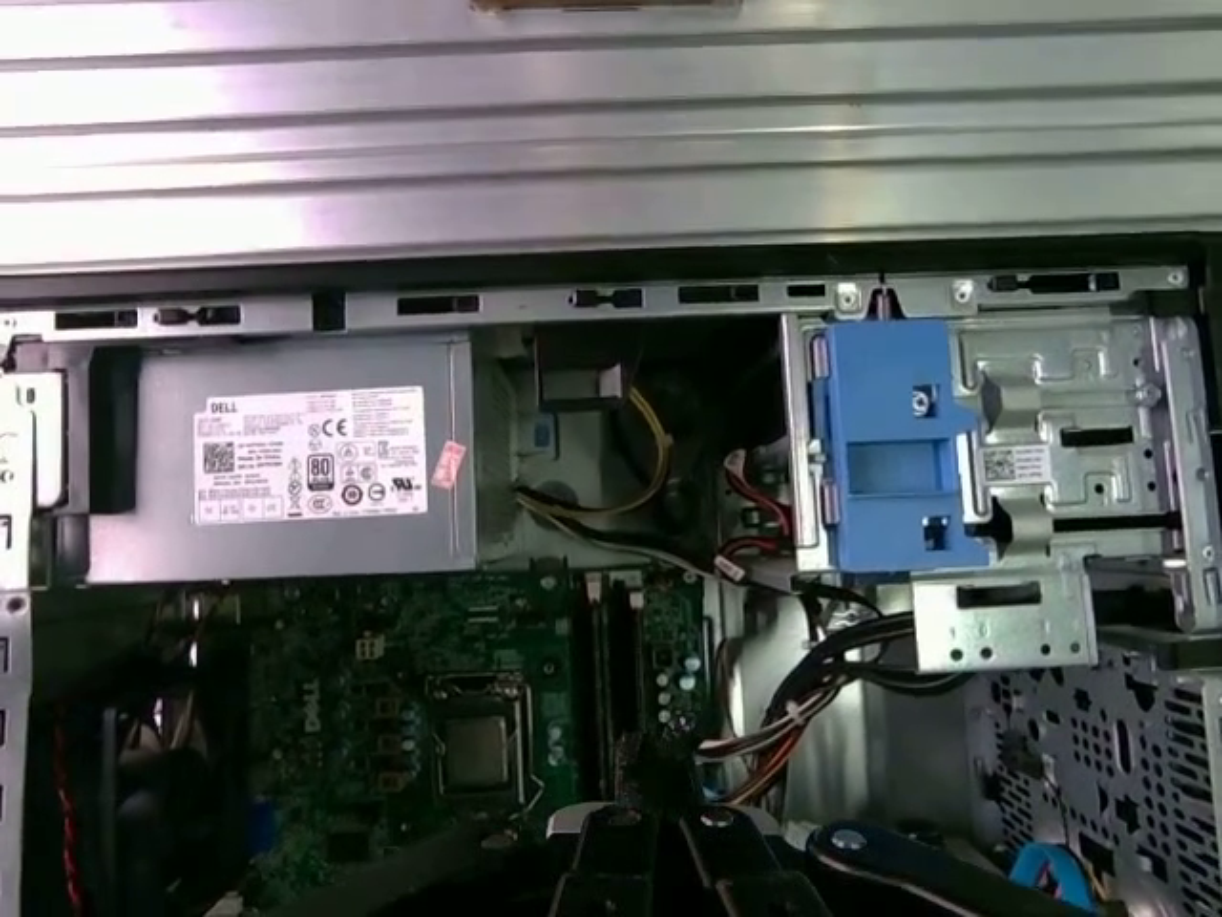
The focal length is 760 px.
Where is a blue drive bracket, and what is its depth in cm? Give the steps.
Pixel: (892, 421)
Opposite edges: (888, 321), (907, 569)
Apparent size = √((907 - 888)² + (569 - 321)²) = 249 px
Physical size ≈ 8.0 cm
Depth = focal length · physical size / apparent size = 760 · 8.0 / 249 = 24.4 cm
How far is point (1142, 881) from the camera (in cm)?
28.7
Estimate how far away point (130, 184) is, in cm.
42.5
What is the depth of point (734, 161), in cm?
43.2
